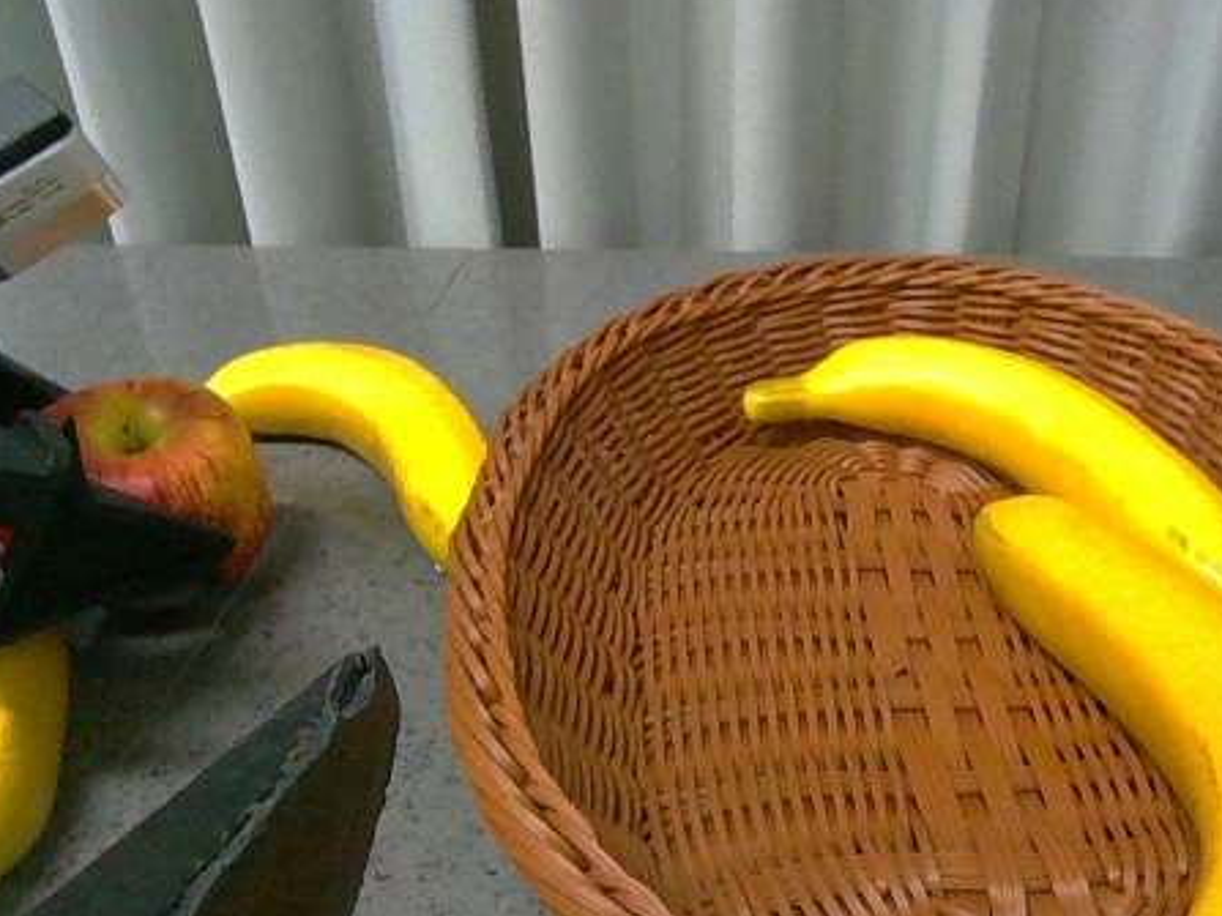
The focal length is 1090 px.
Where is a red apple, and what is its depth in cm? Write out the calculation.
Location: (162, 441)
Edges: (89, 388), (269, 521)
Apparent size = sqrt((269 - 89)^2 + (521 - 388)^2) = 224 px
Real size ≈ 6.8 cm
Distance = focal length * real size / apparent size = 1090 * 6.8 / 224 = 33.1 cm
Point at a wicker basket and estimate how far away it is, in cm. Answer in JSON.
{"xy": [772, 756], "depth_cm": 28.8}
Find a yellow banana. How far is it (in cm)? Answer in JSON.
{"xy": [1001, 408], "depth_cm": 38.4}
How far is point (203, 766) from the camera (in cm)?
29.7
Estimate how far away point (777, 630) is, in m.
0.331
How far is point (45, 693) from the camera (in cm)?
29.0
